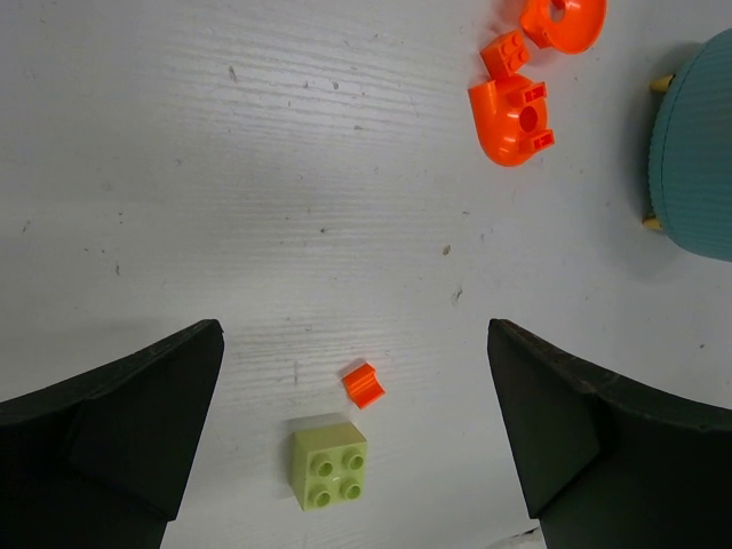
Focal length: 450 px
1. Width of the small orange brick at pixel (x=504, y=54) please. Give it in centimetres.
About 2.1 cm
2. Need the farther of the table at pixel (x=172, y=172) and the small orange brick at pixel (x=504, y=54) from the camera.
The small orange brick
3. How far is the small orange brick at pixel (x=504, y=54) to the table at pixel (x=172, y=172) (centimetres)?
About 16.2 cm
